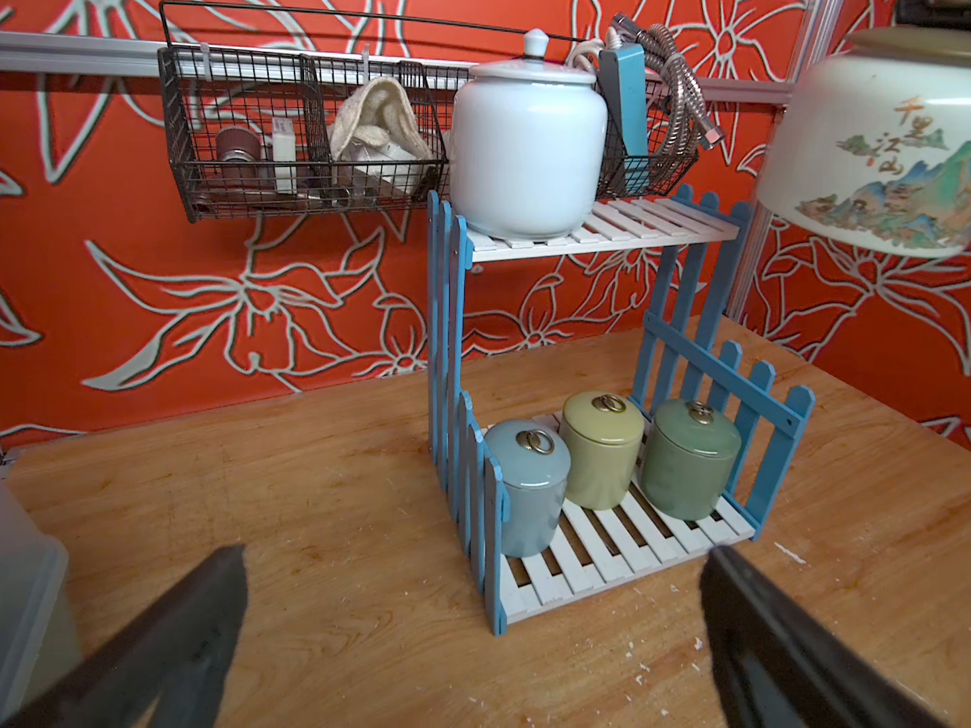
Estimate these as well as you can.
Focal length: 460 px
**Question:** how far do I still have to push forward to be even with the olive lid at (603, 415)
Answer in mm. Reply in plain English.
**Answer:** Around 290 mm to go.

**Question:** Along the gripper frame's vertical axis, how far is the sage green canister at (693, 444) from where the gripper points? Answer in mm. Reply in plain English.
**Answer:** Go 214 mm down.

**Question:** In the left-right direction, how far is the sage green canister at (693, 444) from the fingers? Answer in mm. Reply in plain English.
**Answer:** Best guess: 213 mm to the right.

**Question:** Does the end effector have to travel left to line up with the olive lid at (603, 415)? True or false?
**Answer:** false

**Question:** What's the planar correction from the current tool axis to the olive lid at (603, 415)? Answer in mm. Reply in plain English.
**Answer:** Go 132 mm to the right and 200 mm down.

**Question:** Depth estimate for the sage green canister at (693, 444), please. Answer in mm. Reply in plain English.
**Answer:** 431 mm, roughly.

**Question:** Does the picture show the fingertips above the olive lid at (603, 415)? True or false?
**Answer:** False.

